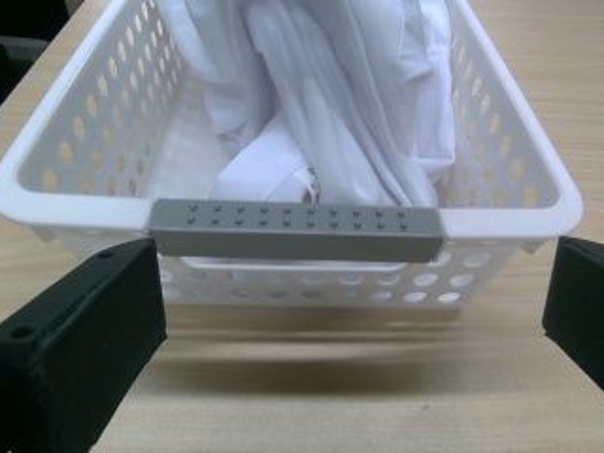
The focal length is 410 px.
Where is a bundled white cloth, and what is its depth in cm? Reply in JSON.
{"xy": [323, 70], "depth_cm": 14.7}
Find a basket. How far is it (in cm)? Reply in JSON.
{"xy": [112, 165], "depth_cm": 17.7}
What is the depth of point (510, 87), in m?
0.162
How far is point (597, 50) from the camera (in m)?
0.356
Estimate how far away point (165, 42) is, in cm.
24.1
